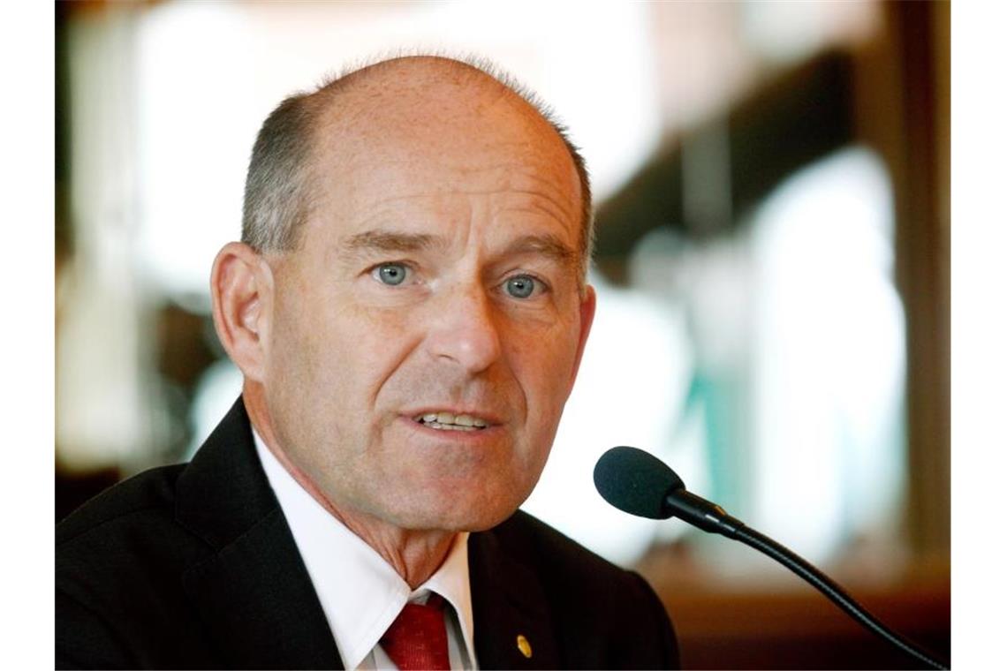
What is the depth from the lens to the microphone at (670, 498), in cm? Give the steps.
Edges: (594, 486), (949, 668)
Actual size across the line of sight ≈ 17.7 cm
Size in the image = √((949 − 594)² + (668 − 486)²) = 399 px
Focal length ≈ 5390 px
Distance = focal length × actual size ÷ size in the image = 5390 × 17.7 ÷ 399 = 239.1 cm
